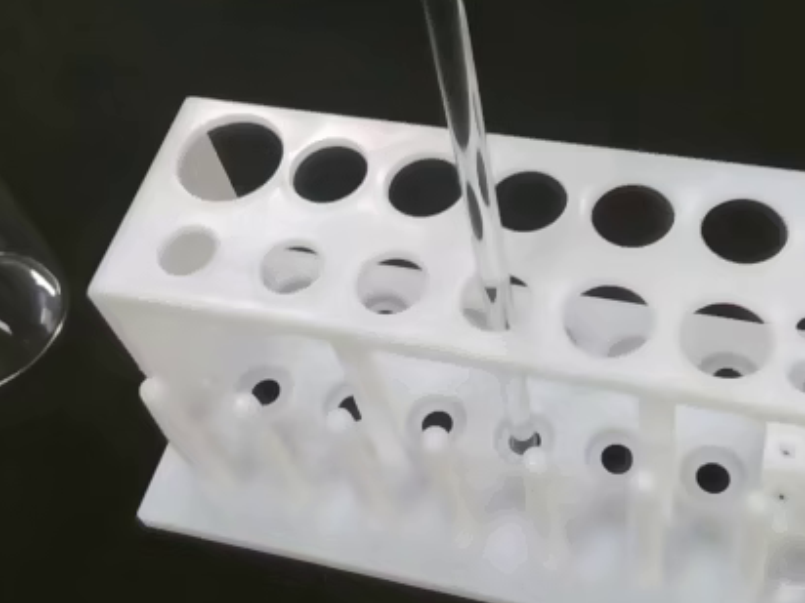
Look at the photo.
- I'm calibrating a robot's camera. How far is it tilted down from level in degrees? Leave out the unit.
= 57
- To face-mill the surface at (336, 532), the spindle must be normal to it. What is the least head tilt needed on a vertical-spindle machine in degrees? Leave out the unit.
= 5
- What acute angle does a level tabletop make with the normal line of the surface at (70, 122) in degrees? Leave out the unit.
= 90
